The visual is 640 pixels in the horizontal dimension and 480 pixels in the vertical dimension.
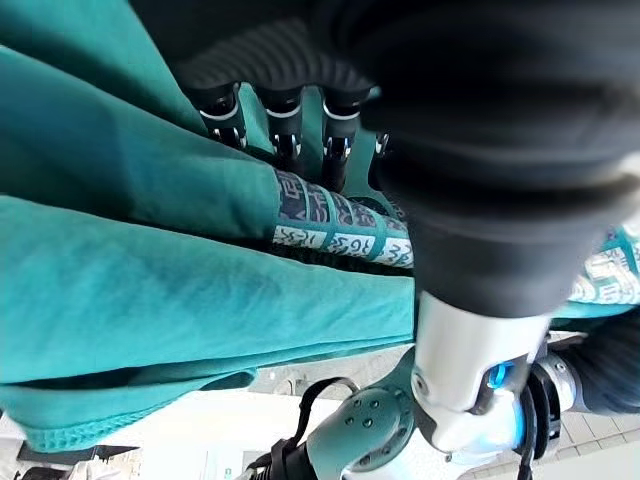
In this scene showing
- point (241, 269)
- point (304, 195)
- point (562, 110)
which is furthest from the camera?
point (304, 195)

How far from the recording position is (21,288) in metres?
0.075

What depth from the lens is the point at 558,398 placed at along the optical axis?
0.198 metres

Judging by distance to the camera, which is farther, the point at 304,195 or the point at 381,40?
the point at 304,195

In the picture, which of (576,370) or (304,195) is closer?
(304,195)

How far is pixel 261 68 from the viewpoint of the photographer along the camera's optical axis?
0.244 ft

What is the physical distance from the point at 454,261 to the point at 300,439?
8.30 inches

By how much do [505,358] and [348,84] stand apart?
8.0 centimetres

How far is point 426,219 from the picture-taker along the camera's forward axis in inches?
2.45

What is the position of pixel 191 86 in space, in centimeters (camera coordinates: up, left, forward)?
(4.9, 3.8, 8.9)

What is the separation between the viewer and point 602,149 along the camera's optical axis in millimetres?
47

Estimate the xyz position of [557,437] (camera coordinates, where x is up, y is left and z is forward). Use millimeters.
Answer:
(-115, -147, 198)

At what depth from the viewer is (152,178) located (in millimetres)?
111

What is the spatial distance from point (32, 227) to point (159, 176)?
0.042m

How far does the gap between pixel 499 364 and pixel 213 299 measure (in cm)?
8.9

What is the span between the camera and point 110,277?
0.087 metres

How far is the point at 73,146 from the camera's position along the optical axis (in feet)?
0.369

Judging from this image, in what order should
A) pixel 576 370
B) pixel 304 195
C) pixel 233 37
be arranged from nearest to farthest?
pixel 233 37
pixel 304 195
pixel 576 370

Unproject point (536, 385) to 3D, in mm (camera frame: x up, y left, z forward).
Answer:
(-79, -129, 192)

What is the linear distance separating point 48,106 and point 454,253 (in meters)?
0.139

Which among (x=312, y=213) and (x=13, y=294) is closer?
(x=13, y=294)

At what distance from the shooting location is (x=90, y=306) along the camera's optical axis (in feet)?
0.278
